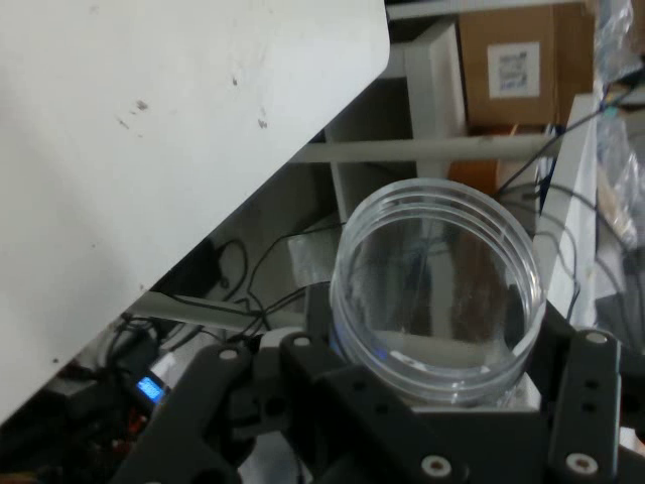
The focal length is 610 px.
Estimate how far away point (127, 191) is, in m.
0.380
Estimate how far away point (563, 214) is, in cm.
77.4
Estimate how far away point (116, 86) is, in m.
0.367
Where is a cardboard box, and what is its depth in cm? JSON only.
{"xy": [509, 65], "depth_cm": 117.2}
